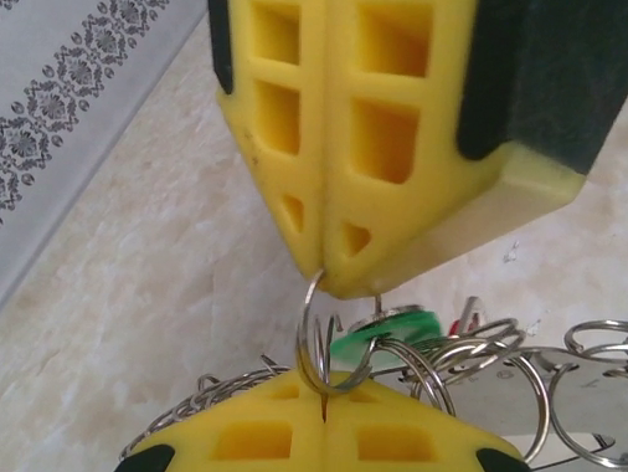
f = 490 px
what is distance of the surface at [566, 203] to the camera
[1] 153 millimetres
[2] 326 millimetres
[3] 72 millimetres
[3] 72 millimetres
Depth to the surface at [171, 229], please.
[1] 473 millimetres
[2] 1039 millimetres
[1] 473 millimetres
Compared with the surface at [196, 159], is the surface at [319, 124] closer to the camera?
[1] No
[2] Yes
[2] Yes
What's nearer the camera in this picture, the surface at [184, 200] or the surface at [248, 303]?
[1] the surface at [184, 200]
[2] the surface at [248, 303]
[2] the surface at [248, 303]
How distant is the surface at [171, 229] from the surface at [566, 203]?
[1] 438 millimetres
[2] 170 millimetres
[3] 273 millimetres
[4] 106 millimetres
[1] 438 millimetres
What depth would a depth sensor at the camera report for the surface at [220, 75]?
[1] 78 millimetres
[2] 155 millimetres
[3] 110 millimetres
[1] 78 millimetres
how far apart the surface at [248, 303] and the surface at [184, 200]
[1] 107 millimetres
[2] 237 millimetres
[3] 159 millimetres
[3] 159 millimetres
